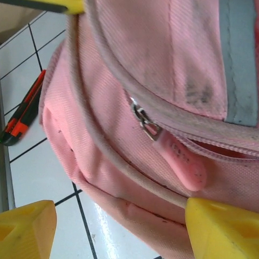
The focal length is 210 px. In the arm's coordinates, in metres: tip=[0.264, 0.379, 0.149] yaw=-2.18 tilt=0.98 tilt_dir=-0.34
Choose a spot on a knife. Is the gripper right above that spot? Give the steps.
Knife: pixel (24, 111)
Where the gripper would land: (134, 214)
Error right in the image ≈ -0.209 m
Error up in the image ≈ 0.174 m
Image right, in the arm's axes = (cos(yaw), sin(yaw)) = (cos(-2.18), sin(-2.18)) = (-0.572, -0.820)
Image up, in the arm's axes = (-sin(yaw), cos(yaw)) = (0.820, -0.572)
Move = error right × image right + error up × image up = -0.209 × (-0.572, -0.820) + 0.174 × (0.820, -0.572) = (0.262, 0.072) m
Target = tip + move = (0.264, 0.379) + (0.262, 0.072) = (0.526, 0.451) m
Distance to move = √(0.262² + 0.072²) = 0.272 m
Lined up (within 0.02 m)? 0.272 ≥ 0.02, so no
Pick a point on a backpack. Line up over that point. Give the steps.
Backpack: pixel (158, 53)
Where the gripper would land: (134, 214)
Error right in the image ≈ 0.031 m
Error up in the image ≈ 0.045 m
Image right, in the arm's axes = (cos(yaw), sin(yaw)) = (cos(-2.18), sin(-2.18)) = (-0.572, -0.820)
Image up, in the arm's axes = (-sin(yaw), cos(yaw)) = (0.820, -0.572)
Move = error right × image right + error up × image up = 0.031 × (-0.572, -0.820) + 0.045 × (0.820, -0.572) = (0.019, -0.051) m
Target = tip + move = (0.264, 0.379) + (0.019, -0.051) = (0.283, 0.328) m
Distance to move = √(0.019² + (-0.051)²) = 0.054 m
Lined up before the move (within 0.02 m)? 0.054 ≥ 0.02, so no
